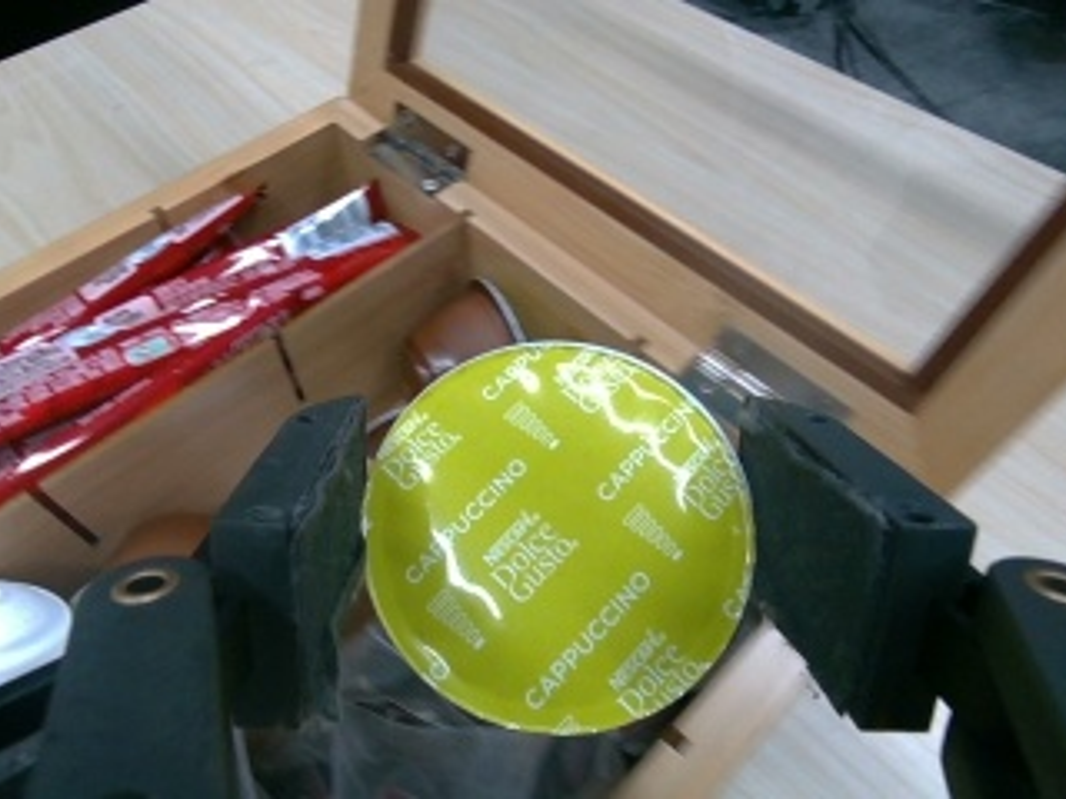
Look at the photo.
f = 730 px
1. Width of the round yellow-green foil-topped cappuccino capsule greater than 8 cm? Reply YES or NO.
NO
2. Checking: how far is the lid near (884, 244) from my camera right now, in cm?
The camera is 31.8 cm from the lid near (884, 244).
3. How far does the round yellow-green foil-topped cappuccino capsule lie from the point of view of this shot, in cm?
It's about 8.2 cm away.
